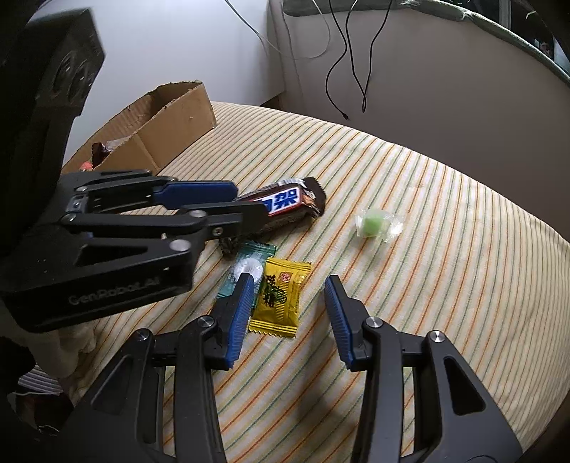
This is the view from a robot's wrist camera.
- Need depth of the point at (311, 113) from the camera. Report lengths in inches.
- 22.9 inches from the camera.
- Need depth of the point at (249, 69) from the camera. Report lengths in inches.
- 17.6 inches from the camera.
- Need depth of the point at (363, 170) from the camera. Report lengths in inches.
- 6.6 inches from the camera.
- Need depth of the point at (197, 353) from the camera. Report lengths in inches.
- 2.3 inches from the camera.
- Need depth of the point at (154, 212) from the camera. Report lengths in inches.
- 7.1 inches from the camera.
